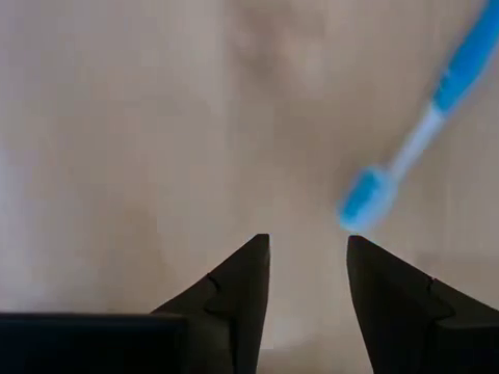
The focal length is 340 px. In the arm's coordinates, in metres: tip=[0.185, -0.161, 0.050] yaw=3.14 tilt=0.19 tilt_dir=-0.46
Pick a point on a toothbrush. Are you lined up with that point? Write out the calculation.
Toothbrush: pixel (367, 204)
Where the gripper would land: (318, 196)
Gap right in the image: about 0.024 m
Gap up in the image: about -0.001 m
Image right, in the arm's axes = (cos(yaw), sin(yaw)) = (cos(3.14), sin(3.14)) = (-1.000, 0.002)
Image up, in the arm's axes = (-sin(yaw), cos(yaw)) = (-0.002, -1.000)
Move = gap right * image right + gap up * image up = 0.024 * (-1.000, 0.002) + (-0.001) * (-0.002, -1.000) = (-0.024, 0.001) m
Goal = tip + move = (0.185, -0.161) + (-0.024, 0.001) = (0.161, -0.160) m
Distance to move = sqrt((-0.024)^2 + 0.001^2) = 0.024 m
Lined up (within 0.02 m)? 0.024 >= 0.02, so no
